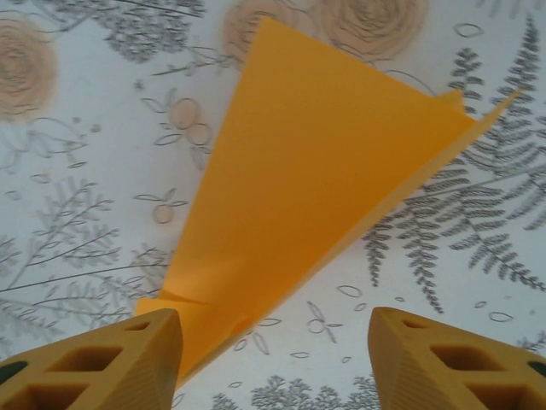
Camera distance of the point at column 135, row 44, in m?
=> 0.133 m.
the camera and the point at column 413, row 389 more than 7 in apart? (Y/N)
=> N.
